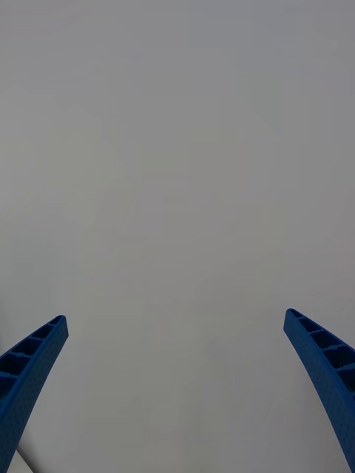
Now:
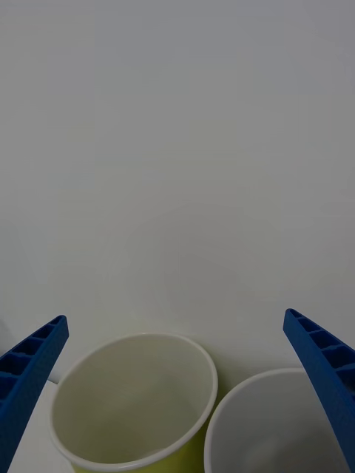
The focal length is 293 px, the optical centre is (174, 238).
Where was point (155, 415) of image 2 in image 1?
out of view
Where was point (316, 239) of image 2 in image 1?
out of view
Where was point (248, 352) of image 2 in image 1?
out of view
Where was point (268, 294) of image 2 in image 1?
out of view
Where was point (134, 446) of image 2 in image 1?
out of view
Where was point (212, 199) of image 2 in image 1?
out of view
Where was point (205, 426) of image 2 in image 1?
out of view
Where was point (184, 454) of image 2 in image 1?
out of view
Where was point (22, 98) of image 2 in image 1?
[77, 94]
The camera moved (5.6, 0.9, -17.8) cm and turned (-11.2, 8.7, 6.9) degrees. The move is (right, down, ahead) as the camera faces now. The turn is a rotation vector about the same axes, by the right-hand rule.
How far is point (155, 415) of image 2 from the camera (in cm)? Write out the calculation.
Match in image 1: out of view, so can't triangulate
Depth by eye ≈ 44.8 cm
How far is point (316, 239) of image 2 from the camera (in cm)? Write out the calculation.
Match in image 1: out of view, so can't triangulate
Depth by eye ≈ 29.4 cm
